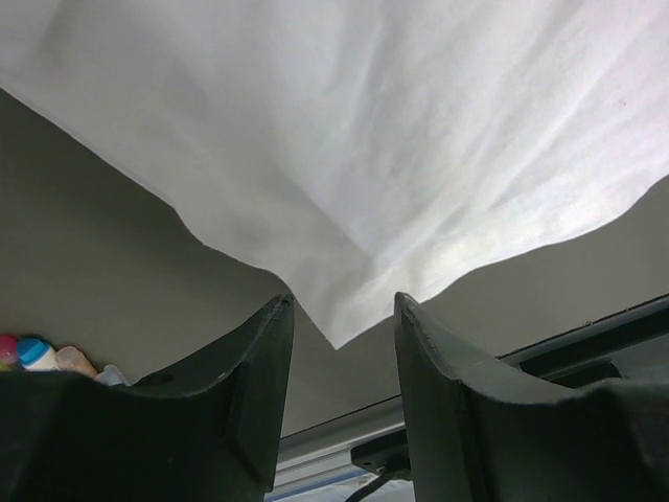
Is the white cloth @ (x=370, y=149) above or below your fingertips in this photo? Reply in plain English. The white cloth @ (x=370, y=149) appears above the fingertips in the photo.
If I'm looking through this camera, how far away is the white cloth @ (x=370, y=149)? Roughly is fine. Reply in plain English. It's about 13 centimeters away.
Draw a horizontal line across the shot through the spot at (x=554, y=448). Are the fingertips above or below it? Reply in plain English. The fingertips appear above the spot at (x=554, y=448) in the shot.
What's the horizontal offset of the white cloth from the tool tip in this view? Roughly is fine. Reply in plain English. Just about 1 centimeter right.
